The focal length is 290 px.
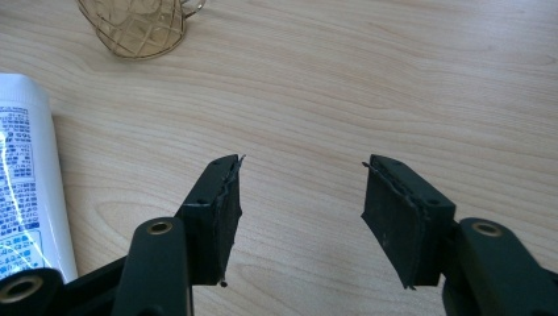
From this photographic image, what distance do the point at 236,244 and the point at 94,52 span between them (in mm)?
212

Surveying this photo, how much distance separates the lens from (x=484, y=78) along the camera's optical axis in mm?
205

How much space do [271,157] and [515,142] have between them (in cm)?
14.9

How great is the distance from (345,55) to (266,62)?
62 millimetres

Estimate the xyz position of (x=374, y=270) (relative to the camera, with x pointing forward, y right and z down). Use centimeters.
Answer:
(13.7, 4.6, 5.4)

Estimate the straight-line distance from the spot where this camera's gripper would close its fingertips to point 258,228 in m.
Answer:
0.053

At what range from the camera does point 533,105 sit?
0.190 m

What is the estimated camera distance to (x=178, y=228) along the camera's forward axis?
0.068 m

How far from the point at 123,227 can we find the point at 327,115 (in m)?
0.139

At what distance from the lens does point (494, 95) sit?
0.196m

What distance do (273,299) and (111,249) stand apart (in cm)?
8.8

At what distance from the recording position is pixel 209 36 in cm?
24.6

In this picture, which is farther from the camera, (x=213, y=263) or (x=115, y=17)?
(x=115, y=17)

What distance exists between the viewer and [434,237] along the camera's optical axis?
0.230 feet

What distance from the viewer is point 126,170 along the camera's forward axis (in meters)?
0.174

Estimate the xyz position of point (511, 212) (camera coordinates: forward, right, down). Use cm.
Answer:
(15.0, 12.3, 2.9)

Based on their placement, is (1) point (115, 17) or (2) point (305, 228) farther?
(1) point (115, 17)

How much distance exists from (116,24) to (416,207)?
235mm

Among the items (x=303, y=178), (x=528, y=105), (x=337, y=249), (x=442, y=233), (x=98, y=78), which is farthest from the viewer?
(x=98, y=78)

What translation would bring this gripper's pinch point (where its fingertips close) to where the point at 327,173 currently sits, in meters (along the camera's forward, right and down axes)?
(0.055, 0.019, 0.002)

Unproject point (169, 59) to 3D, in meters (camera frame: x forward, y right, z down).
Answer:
(0.231, -0.089, -0.079)

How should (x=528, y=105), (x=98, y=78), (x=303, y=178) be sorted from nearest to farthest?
(x=303, y=178), (x=528, y=105), (x=98, y=78)

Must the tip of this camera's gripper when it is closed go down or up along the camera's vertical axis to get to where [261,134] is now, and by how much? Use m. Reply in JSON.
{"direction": "up", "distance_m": 0.021}

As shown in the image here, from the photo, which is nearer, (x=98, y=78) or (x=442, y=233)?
(x=442, y=233)

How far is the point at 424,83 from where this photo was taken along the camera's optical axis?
8.06 inches

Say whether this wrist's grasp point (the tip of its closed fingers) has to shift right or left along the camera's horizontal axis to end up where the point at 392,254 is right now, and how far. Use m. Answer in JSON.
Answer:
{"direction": "right", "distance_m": 0.025}

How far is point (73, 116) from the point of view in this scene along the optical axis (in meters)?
0.201
